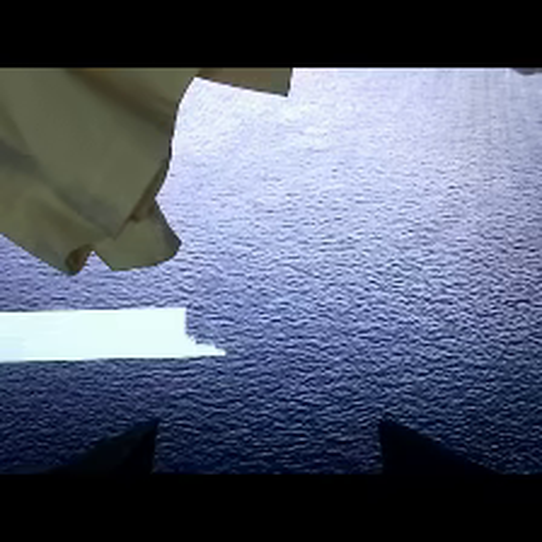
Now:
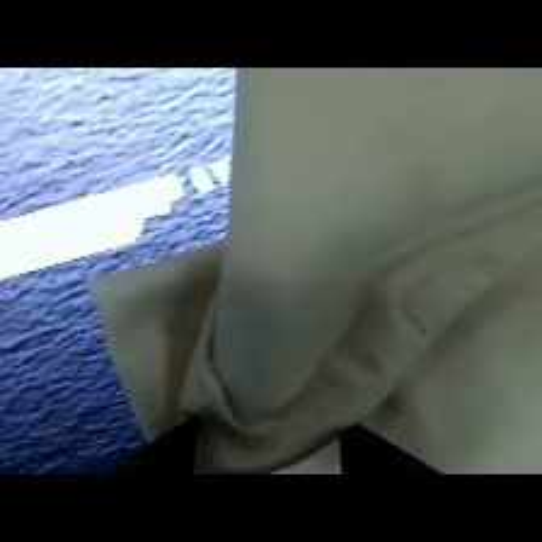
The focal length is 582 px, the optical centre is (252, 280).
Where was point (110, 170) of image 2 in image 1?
[188, 274]
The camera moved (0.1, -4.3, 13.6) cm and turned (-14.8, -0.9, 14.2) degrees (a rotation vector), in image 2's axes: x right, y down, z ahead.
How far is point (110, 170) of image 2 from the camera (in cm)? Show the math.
Match in image 1: (188, 274)
Lens distortion: small
Corrected for the turn = (188, 274) rotated by (14.8, 0.9, -14.2) degrees = (177, 137)
Shift in x = 177 − 110 = 67 px
Pixels from centre = 177 − 252 = -75 px
Depth = (focal length × move right − pixels from centre × move ahead) / shift = (582 × 0.1 − (-75) × 13.6) / 67 = (58.2 − (-1020)) / 67 = 1078.2 / 67 = 16.1 cm
